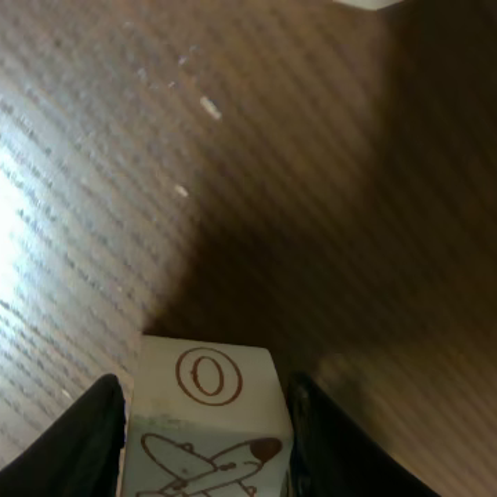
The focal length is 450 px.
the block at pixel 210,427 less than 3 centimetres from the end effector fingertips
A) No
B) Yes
B) Yes
